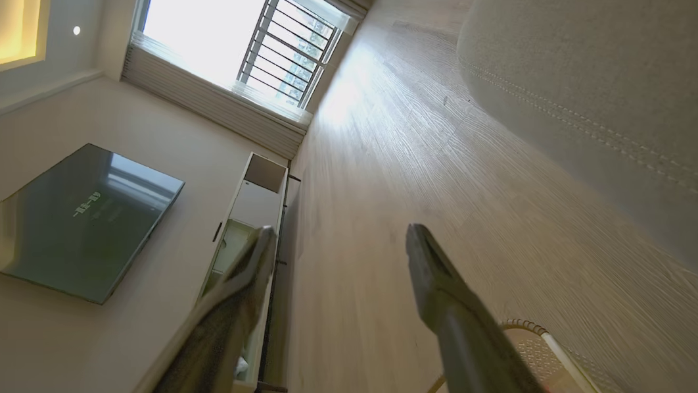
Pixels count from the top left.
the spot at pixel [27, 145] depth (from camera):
2.01 m
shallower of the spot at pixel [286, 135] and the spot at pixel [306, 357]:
The spot at pixel [306, 357]
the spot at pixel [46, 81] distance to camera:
2.56 m
